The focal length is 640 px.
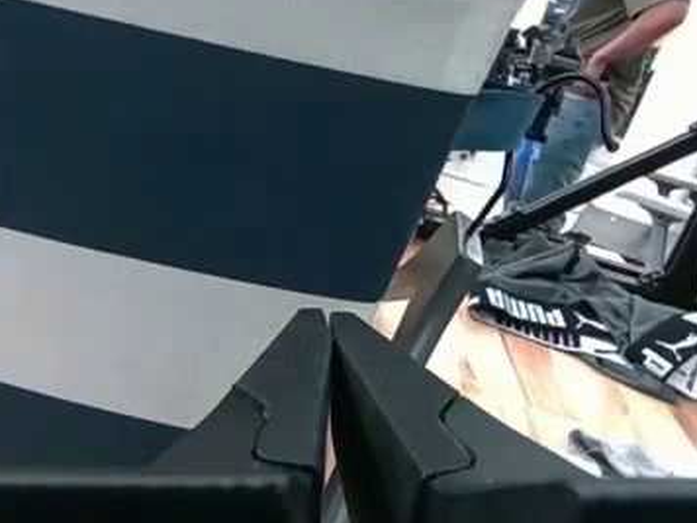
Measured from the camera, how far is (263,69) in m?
0.161

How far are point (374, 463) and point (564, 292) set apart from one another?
1.984ft

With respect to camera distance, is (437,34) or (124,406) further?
(124,406)

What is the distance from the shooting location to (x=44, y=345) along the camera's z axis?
214 mm

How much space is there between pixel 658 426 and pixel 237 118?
47.8 centimetres

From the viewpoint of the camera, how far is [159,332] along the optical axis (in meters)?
0.209

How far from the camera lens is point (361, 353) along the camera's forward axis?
8.8 centimetres

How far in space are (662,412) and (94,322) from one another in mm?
496

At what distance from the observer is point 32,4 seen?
147 mm

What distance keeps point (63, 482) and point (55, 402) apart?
8.78 inches

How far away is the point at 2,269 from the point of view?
0.195m

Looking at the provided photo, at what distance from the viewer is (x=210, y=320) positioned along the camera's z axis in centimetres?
20.6

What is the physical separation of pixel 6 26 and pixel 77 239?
66mm

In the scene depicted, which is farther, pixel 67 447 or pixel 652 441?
pixel 652 441

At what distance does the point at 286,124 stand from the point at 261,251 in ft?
0.137

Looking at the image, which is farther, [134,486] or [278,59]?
[278,59]

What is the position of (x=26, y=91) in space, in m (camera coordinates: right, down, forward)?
(-0.087, -0.046, 0.160)

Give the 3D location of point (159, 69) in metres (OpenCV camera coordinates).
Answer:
(-0.049, -0.050, 0.159)

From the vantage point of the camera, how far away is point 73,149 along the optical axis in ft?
0.559

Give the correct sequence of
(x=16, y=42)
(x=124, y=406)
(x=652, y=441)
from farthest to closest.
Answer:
1. (x=652, y=441)
2. (x=124, y=406)
3. (x=16, y=42)

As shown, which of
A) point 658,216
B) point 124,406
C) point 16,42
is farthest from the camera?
point 658,216

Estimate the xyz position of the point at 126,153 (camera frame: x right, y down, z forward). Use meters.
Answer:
(-0.063, -0.030, 0.172)

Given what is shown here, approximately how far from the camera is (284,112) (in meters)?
0.168
